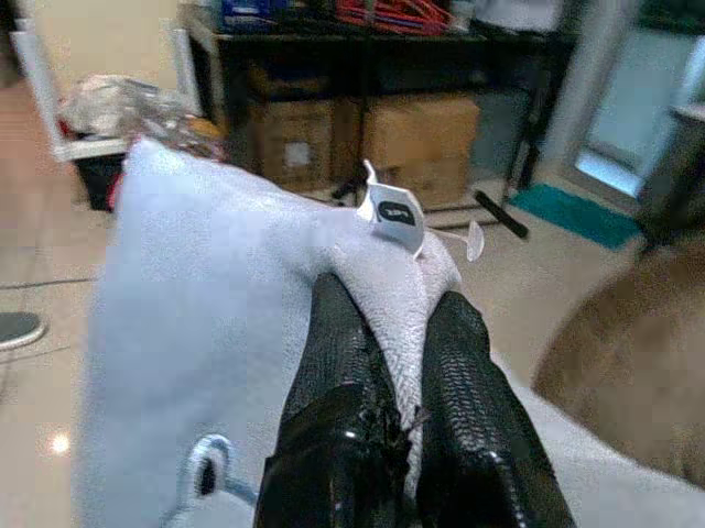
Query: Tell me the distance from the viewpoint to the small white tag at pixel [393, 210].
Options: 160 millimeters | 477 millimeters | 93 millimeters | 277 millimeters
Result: 93 millimeters
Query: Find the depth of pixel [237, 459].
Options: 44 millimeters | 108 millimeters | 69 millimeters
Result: 108 millimeters
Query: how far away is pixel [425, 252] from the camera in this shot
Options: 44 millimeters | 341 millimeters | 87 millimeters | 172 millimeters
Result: 87 millimeters
